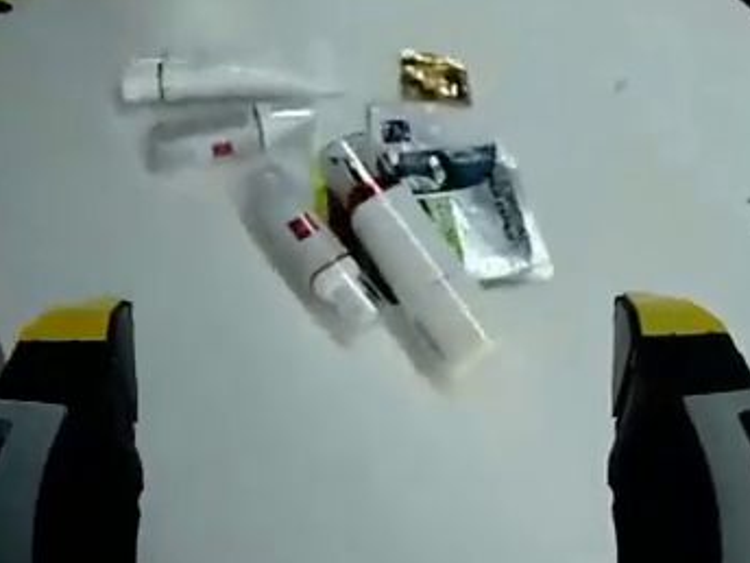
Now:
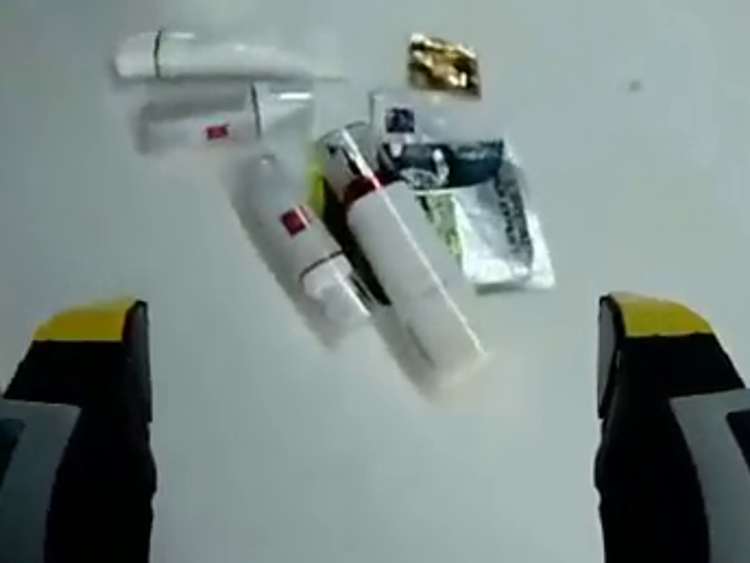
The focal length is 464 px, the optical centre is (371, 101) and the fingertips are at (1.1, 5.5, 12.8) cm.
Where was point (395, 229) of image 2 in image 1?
[398, 231]
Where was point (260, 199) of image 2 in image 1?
[268, 210]
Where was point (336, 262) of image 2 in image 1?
[343, 264]
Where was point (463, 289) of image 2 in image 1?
[466, 284]
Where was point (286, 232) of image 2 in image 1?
[294, 238]
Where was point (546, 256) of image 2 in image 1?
[544, 250]
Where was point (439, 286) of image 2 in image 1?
[443, 282]
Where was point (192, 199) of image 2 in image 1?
[201, 214]
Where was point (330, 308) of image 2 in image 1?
[341, 307]
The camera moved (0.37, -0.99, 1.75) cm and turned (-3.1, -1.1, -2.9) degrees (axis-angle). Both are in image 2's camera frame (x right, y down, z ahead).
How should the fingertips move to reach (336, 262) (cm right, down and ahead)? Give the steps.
Match in image 1: (343, 264)
Lens distortion: small
With the camera's turn undone = (343, 264) rotated by (3.1, 1.1, 2.9) degrees = (345, 235)
Disparity in y = 235 - 262 = -27 px
Pixels from centre = 235 - 101 = 134 px
Depth = (focal length × move down - pixels from centre × move ahead) / disparity = (464 × (-0.99) - 134 × 1.75) / (-27) = (-459.36 - 234.5) / (-27) = -693.86 / (-27) = 25.7 cm
Right of the camera ≈ -2.0 cm
Down from the camera ≈ 9.3 cm
Offset = (right, down, depth) - fingertips = (-2.0, 9.3, 25.7) - (1.1, 5.5, 12.8) = (-3.1, 3.8, 12.9) cm
Between the fingers? no
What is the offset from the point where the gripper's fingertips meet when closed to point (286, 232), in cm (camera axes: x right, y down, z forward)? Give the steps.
Match in image 1: (294, 238)
Lens distortion: small
With the camera's turn undone = (294, 238) rotated by (3.1, 1.1, 2.9) degrees = (298, 207)
Disparity in y = 207 - 232 = -25 px
Pixels from centre = 207 - 101 = 106 px
Depth = (focal length × move down - pixels from centre × move ahead) / disparity = (464 × (-0.99) - 106 × 1.75) / (-25) = (-459.36 - 185.5) / (-25) = -644.86 / (-25) = 25.8 cm
Right of the camera ≈ -4.9 cm
Down from the camera ≈ 7.6 cm
Offset = (right, down, depth) - fingertips = (-4.9, 7.6, 25.8) - (1.1, 5.5, 12.8) = (-6.0, 2.1, 13.0) cm
Between the fingers? no
